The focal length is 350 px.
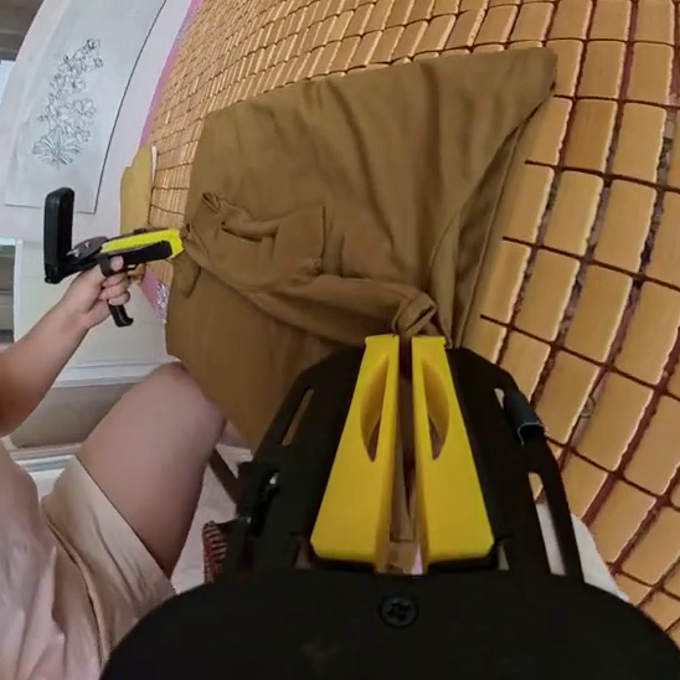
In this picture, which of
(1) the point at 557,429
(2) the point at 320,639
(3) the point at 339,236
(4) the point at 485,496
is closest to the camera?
(2) the point at 320,639

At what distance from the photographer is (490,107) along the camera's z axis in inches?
6.52

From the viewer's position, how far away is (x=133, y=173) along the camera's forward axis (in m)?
0.893

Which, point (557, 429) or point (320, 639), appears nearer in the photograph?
point (320, 639)

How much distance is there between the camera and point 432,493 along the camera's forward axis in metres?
0.066

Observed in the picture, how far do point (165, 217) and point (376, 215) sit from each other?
2.095 feet

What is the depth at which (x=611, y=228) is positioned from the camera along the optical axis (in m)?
0.131

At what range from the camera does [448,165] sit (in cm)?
18.5

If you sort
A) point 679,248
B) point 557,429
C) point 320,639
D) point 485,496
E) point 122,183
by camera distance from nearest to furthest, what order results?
1. point 320,639
2. point 485,496
3. point 679,248
4. point 557,429
5. point 122,183

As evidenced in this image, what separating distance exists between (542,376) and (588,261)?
6.6cm

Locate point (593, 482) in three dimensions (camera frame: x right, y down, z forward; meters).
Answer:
(0.127, 0.075, 0.137)

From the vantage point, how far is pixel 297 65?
13.57 inches

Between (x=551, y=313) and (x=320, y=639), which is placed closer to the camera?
(x=320, y=639)

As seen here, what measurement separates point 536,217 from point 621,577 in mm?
207

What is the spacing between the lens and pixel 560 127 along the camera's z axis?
146 millimetres

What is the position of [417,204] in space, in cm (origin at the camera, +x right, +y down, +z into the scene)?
(4.6, -8.5, 20.3)

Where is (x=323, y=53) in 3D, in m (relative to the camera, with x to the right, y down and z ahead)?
(-0.032, -0.312, 0.309)

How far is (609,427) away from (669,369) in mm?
41

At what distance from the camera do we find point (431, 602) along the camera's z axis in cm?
4.4

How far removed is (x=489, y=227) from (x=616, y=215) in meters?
0.071

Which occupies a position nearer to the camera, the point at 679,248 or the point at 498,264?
the point at 679,248

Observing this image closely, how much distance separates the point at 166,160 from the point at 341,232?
0.742 metres

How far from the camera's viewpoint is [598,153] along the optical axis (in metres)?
0.131
